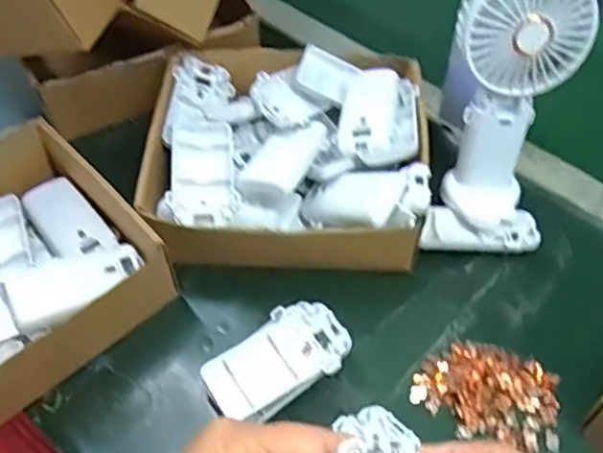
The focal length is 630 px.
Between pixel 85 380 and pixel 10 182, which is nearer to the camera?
pixel 85 380

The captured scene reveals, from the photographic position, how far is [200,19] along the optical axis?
0.533m

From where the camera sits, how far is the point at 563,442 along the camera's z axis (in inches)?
16.18

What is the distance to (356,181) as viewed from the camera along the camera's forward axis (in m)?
0.475

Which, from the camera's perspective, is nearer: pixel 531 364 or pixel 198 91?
pixel 531 364

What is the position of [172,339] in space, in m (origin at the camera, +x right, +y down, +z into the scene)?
(-0.097, 0.084, 0.474)

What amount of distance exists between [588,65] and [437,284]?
19.27 inches

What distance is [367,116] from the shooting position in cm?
48.4

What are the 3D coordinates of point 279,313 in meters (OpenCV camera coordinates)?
(-0.015, 0.060, 0.440)

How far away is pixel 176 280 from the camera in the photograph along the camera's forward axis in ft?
1.564

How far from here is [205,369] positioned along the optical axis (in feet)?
1.346

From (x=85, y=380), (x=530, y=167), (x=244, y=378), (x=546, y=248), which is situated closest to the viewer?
(x=244, y=378)

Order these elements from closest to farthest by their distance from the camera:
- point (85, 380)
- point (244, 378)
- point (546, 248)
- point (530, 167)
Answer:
point (244, 378) < point (85, 380) < point (546, 248) < point (530, 167)

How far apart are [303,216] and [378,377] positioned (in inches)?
5.30

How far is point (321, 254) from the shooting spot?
474mm

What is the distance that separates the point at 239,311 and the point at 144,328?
71 millimetres

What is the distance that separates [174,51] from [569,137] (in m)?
0.560

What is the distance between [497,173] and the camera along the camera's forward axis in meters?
0.493

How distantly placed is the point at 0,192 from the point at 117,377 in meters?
0.181

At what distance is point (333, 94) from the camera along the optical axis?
0.546 metres

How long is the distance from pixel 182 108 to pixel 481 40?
240 mm

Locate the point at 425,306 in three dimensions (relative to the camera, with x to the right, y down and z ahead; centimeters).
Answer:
(9.2, 6.0, 47.4)

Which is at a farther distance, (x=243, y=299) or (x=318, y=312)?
(x=243, y=299)
